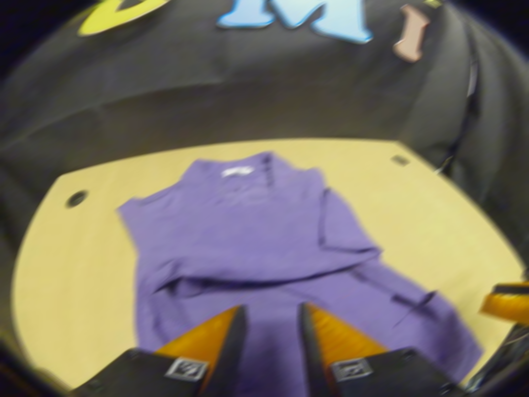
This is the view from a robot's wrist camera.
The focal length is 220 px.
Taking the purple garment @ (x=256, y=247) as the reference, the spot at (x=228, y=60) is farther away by 155mm.
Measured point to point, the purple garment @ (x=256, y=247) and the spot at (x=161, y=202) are 208mm apart.
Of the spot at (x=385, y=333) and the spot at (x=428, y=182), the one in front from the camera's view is the spot at (x=385, y=333).
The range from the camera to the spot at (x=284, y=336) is 172mm.
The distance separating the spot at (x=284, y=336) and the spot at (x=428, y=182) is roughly 564mm.
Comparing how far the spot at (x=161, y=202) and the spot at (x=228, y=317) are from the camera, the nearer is the spot at (x=228, y=317).
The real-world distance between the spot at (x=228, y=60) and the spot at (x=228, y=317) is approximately 536mm.
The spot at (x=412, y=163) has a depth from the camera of 546mm.
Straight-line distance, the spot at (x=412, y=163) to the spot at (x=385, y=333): 589mm.
